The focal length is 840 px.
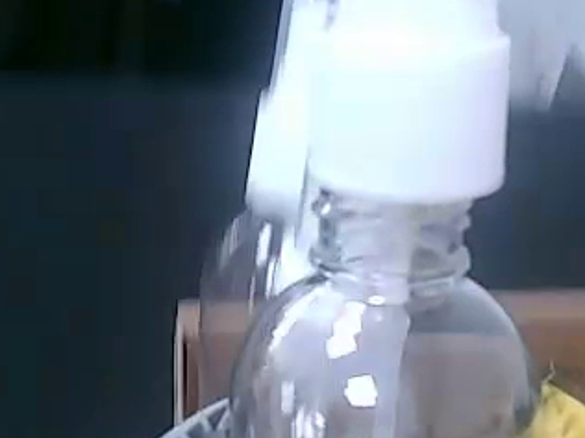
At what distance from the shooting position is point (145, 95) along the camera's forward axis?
0.47 m

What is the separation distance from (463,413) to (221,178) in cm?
31.5

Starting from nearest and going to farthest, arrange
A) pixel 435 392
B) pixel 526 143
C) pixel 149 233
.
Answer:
pixel 435 392
pixel 149 233
pixel 526 143

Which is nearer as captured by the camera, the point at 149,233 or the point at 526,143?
the point at 149,233

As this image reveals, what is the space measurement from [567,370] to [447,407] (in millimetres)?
170

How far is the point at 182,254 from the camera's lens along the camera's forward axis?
353 millimetres

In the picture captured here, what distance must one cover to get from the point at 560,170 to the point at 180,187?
203mm

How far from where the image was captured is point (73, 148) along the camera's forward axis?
0.41m

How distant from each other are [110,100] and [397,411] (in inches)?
15.20

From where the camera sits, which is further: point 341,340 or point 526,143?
point 526,143

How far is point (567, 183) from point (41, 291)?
266 mm

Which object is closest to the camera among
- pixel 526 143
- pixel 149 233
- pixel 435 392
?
pixel 435 392

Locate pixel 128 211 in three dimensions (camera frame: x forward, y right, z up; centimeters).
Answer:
(37.5, -7.1, 0.3)

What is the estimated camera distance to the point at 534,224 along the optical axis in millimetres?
398

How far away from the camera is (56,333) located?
1.016 feet

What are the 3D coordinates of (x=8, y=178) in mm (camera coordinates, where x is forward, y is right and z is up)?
(390, -126, 18)

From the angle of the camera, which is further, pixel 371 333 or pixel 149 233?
pixel 149 233

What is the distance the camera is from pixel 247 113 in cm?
46.2

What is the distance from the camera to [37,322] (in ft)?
1.03

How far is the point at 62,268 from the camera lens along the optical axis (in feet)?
1.12

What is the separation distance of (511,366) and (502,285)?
25.9 centimetres

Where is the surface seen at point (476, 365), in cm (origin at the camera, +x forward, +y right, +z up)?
(10.0, 2.2, -1.8)

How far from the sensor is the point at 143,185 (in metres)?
0.39
